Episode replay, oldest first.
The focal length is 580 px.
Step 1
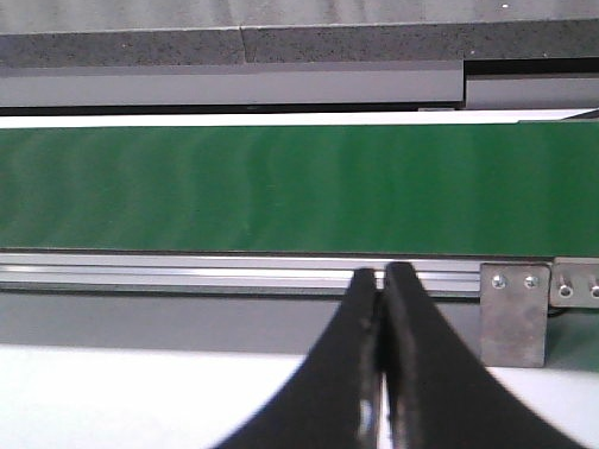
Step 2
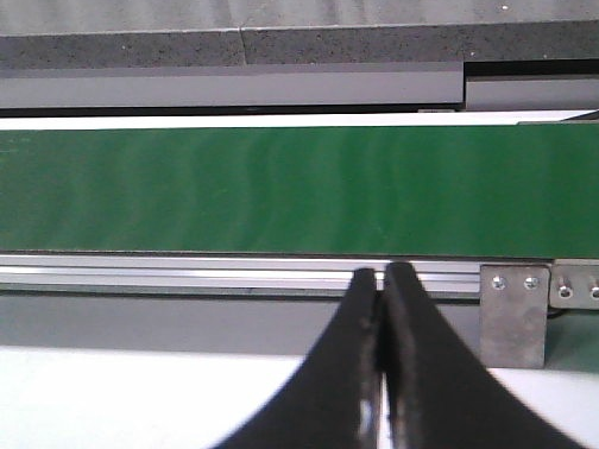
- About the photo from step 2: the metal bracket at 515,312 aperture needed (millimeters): 34
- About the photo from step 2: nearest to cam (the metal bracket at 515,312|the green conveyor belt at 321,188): metal bracket
